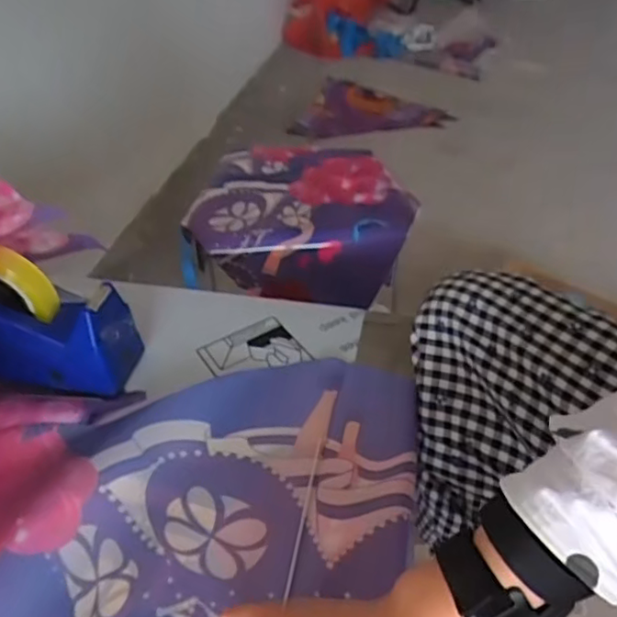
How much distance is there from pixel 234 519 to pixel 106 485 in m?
0.10

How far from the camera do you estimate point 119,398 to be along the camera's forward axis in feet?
1.88

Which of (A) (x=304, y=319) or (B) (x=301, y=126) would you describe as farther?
(B) (x=301, y=126)

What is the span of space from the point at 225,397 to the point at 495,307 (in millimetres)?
258

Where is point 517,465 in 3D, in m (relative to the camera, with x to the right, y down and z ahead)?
(0.168, 0.126, 0.495)

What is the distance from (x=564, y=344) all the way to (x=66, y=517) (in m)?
0.41

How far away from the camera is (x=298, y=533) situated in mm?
462

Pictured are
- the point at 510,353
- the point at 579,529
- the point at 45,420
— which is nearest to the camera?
the point at 579,529

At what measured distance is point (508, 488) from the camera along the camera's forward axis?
356 mm

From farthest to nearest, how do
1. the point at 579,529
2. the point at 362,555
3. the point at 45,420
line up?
the point at 45,420 > the point at 362,555 > the point at 579,529

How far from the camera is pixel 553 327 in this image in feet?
1.63

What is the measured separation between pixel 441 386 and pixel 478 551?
0.688 feet

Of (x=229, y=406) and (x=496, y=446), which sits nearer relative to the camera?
(x=496, y=446)

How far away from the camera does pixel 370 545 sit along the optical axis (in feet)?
1.49

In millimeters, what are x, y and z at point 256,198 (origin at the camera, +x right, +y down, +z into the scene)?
(-82, -173, 966)

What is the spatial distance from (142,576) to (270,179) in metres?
0.71

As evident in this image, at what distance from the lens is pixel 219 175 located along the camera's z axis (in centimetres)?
105.3

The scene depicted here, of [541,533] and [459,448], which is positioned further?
[459,448]

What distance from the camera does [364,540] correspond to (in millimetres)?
457

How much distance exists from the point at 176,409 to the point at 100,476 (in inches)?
3.73

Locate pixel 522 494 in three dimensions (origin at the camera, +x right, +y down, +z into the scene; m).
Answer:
(0.120, 0.104, 0.344)

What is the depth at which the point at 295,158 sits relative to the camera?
43.97 inches

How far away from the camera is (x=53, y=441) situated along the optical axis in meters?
0.53
